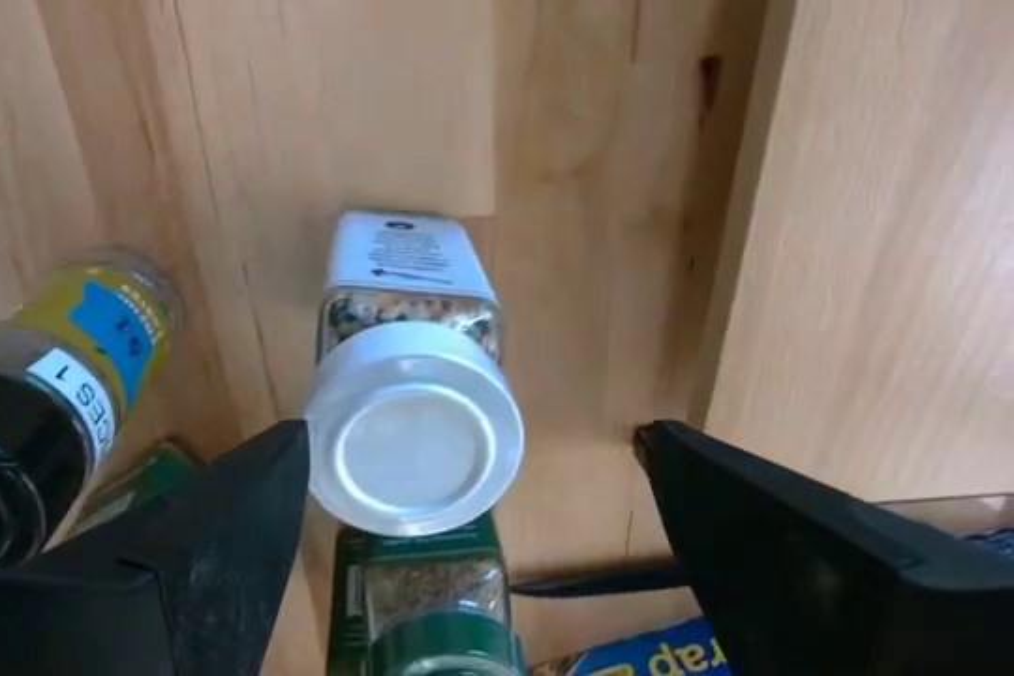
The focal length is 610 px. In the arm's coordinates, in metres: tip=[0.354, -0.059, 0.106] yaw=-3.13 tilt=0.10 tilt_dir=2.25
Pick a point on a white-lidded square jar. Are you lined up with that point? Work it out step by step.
White-lidded square jar: pixel (414, 436)
Going straight down, the gripper lands at: (476, 421)
Gap right in the picture: about -0.012 m
Gap up in the picture: about -0.003 m
Picture right, in the arm's axes = (cos(yaw), sin(yaw)) = (cos(-3.13), sin(-3.13)) = (-1.000, -0.012)
Picture up, in the arm's axes = (-sin(yaw), cos(yaw)) = (0.012, -1.000)
Move = gap right * picture right + gap up * picture up = -0.012 * (-1.000, -0.012) + (-0.003) * (0.012, -1.000) = (0.012, 0.003) m
Target = tip + move = (0.354, -0.059) + (0.012, 0.003) = (0.366, -0.056) m
Length of the move = sqrt(0.012^2 + 0.003^2) = 0.012 m
Lined up (within 0.02 m)? 0.012 < 0.02, so yes
